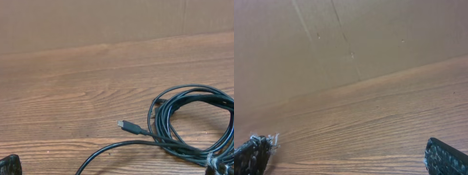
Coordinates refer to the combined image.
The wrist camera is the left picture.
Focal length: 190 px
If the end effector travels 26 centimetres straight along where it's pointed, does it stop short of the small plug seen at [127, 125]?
no

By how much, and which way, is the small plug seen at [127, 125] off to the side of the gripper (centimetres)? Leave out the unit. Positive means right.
+1.4

